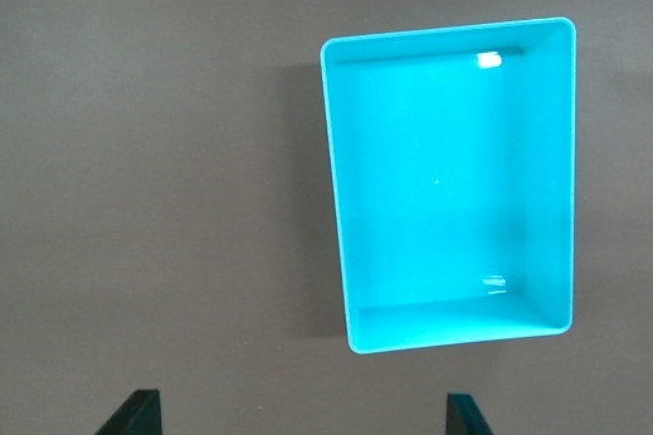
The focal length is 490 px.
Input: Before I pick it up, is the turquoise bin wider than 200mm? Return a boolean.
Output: True
